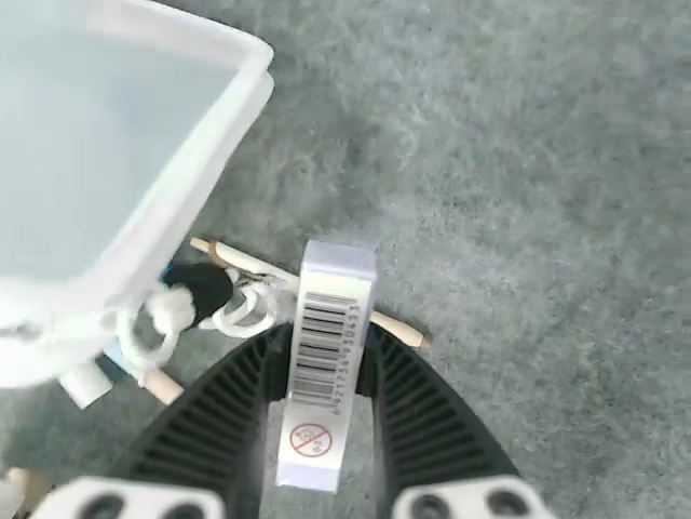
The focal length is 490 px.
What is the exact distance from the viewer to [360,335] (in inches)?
4.56

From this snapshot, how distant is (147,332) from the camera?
0.938 ft

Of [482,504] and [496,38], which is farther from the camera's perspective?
[496,38]

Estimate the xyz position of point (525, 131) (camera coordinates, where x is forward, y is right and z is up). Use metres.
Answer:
(0.265, 0.092, 0.070)

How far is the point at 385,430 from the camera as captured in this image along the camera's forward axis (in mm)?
95

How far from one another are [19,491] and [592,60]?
0.398 m

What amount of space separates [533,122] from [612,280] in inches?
3.79

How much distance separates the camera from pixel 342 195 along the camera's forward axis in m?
0.273

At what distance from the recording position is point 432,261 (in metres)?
0.273

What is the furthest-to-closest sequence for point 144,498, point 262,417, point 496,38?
point 496,38 > point 262,417 > point 144,498

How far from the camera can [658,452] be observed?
0.896 feet

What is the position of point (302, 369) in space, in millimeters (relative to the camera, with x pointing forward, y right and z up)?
(119, -13, -27)

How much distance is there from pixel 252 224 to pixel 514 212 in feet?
0.482

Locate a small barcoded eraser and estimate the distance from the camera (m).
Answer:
(336,285), 0.110 m

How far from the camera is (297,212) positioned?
0.275 meters

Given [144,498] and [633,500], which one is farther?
[633,500]

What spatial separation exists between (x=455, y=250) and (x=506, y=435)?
10.9cm

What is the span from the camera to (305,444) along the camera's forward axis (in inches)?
4.97
